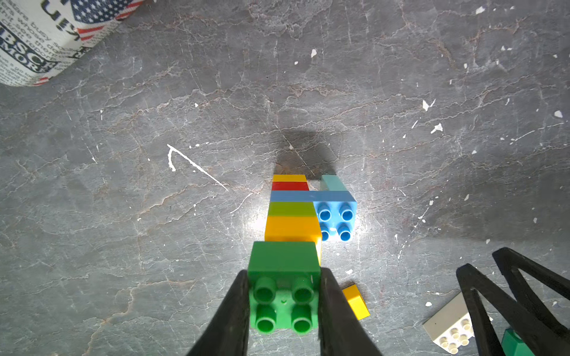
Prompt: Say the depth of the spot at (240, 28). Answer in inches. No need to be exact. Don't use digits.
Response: Six inches

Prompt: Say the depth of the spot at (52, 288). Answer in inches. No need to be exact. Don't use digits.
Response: Nine inches

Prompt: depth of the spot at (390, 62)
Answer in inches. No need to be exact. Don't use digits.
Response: Seven inches

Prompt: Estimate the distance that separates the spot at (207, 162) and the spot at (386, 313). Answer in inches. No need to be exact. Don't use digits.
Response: Eleven inches

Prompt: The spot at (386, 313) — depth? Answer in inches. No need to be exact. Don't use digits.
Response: Ten inches

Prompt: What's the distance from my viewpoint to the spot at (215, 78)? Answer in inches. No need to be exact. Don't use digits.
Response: Seven inches

